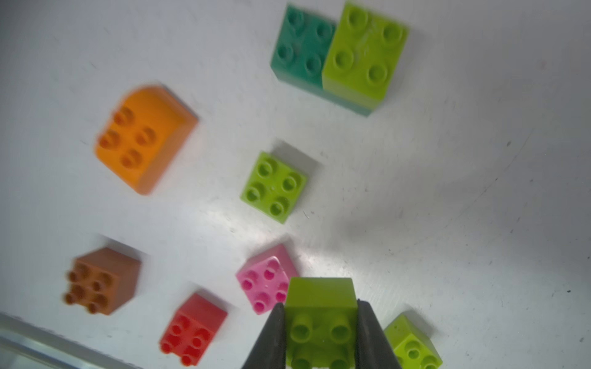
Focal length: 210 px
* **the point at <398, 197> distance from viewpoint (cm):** 14
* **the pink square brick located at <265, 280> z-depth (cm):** 13
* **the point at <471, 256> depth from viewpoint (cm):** 14
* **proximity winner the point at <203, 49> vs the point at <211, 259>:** point at <203, 49>
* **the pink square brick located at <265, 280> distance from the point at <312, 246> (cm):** 4
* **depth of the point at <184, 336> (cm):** 14
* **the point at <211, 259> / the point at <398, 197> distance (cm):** 14
